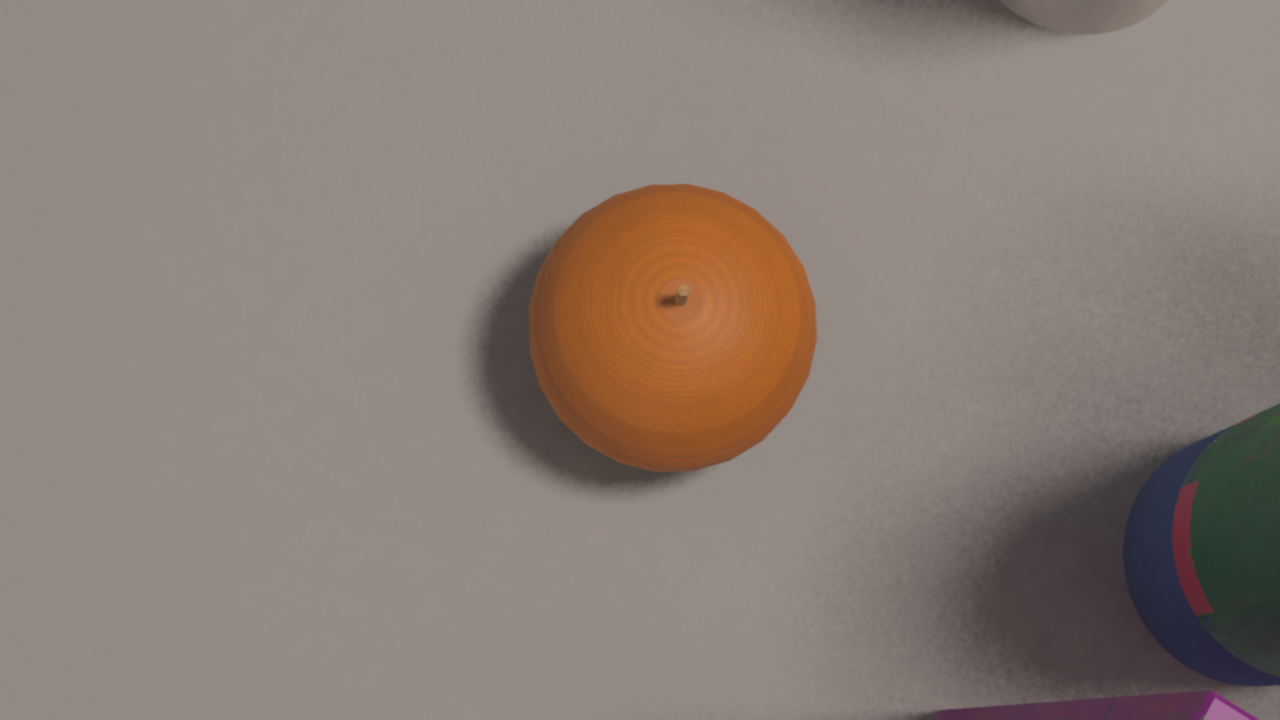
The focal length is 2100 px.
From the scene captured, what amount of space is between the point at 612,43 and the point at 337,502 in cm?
13.0

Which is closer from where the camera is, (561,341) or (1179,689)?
(561,341)

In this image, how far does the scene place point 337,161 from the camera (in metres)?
0.51

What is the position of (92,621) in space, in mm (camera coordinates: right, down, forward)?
(-126, 60, 483)

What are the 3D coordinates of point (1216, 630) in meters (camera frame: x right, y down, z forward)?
(0.123, 0.058, 0.448)

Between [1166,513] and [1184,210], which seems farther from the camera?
[1184,210]

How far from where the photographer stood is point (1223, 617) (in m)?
0.44

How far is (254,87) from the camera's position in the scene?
19.96 inches

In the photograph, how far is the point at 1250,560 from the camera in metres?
0.41

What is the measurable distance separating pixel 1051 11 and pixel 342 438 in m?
0.20

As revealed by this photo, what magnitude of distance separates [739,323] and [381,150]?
113 millimetres

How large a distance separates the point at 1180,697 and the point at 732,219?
18.2 cm

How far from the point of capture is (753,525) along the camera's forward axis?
0.49 meters

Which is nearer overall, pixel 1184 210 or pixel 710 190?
pixel 710 190

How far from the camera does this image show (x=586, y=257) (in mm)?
450

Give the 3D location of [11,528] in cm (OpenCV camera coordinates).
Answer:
(-14.5, 3.9, 48.6)

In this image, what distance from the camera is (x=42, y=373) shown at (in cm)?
49.2

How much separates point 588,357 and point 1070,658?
0.458 feet

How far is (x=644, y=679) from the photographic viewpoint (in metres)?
0.49

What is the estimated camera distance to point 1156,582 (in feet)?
1.55

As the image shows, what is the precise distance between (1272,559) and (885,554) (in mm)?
115
